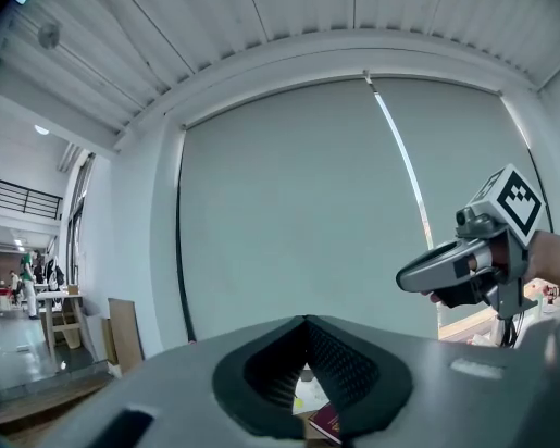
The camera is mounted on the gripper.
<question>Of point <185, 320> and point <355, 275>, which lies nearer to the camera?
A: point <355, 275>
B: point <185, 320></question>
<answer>A</answer>
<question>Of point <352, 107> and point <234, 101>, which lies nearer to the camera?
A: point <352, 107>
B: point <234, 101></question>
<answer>A</answer>
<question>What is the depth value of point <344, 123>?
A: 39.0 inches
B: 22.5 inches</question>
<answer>A</answer>
